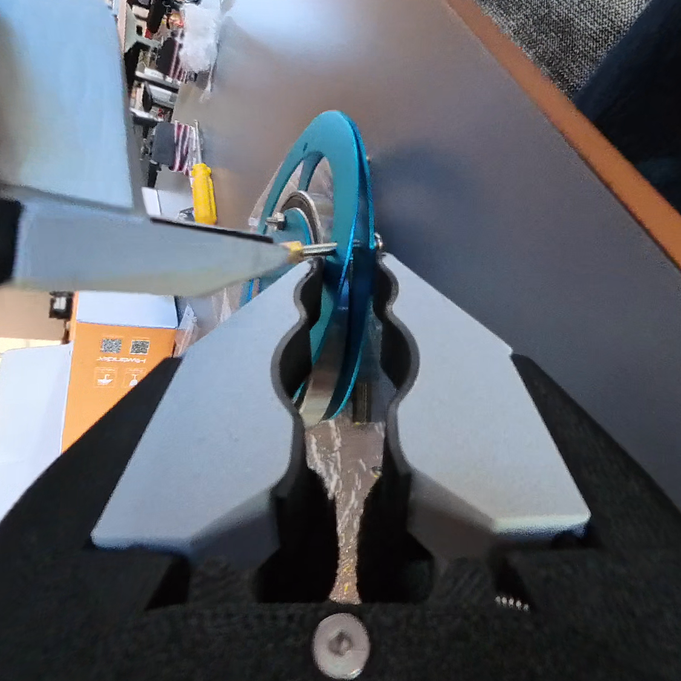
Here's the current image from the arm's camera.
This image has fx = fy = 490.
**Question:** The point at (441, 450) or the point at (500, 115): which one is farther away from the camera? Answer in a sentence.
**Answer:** Ranking the point at (441, 450) and the point at (500, 115) by depth, the farther comes out as the point at (500, 115).

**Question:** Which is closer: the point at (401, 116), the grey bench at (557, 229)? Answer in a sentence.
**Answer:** From the camera's viewpoint, the closer of the point at (401, 116) and the grey bench at (557, 229) is the grey bench at (557, 229).

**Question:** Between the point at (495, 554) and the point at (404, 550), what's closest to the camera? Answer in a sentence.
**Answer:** Comparing how far the point at (495, 554) and the point at (404, 550) are from the camera, the nearer is the point at (495, 554).

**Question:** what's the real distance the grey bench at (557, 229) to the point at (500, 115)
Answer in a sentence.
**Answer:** The 3D distance between the grey bench at (557, 229) and the point at (500, 115) comes to 4.3cm.

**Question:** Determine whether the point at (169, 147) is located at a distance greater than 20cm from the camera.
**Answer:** Yep

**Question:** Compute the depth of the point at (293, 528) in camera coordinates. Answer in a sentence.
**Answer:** Looking through the camera, the point at (293, 528) is about 7.7cm away.

